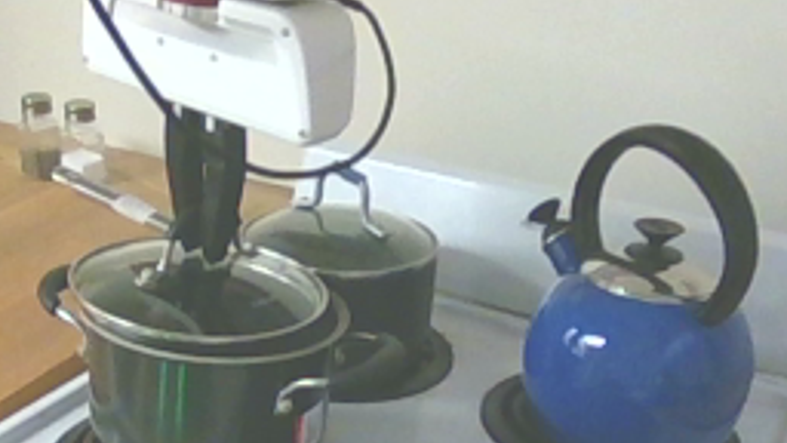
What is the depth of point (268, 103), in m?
0.673
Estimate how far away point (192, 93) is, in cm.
71.5
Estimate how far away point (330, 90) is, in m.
0.656
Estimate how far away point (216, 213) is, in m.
0.753
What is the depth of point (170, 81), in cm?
72.5
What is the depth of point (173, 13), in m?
0.708
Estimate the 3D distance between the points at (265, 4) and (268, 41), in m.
0.026
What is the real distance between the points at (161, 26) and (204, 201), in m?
0.107
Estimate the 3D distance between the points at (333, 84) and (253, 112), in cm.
5.2
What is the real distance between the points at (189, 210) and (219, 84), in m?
0.095
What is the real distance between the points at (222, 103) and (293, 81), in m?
0.061
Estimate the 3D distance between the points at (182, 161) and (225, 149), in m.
0.038
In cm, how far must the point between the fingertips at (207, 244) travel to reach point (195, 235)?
1.1
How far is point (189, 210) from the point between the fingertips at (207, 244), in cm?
2.7
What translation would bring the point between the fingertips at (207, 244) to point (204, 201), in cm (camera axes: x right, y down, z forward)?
-0.1, -2.3, -2.9
